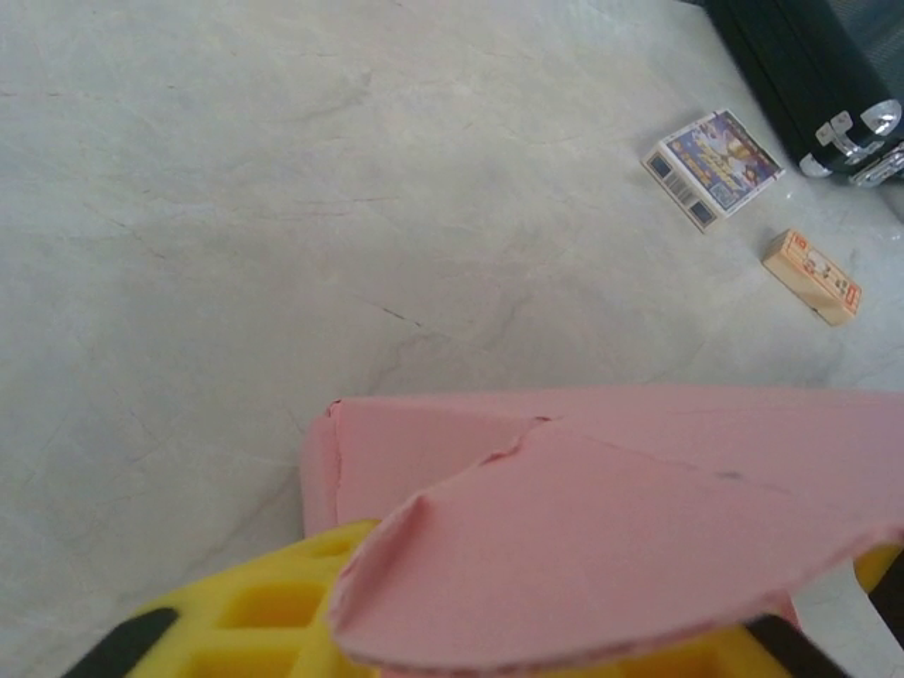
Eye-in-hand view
* **the small wooden block @ (795, 262) major axis length (centimeters):** 6
* **measured depth of the box @ (711, 165) (centimeters):** 33
* **the small wooden block @ (795, 262) camera distance (centimeters):** 33
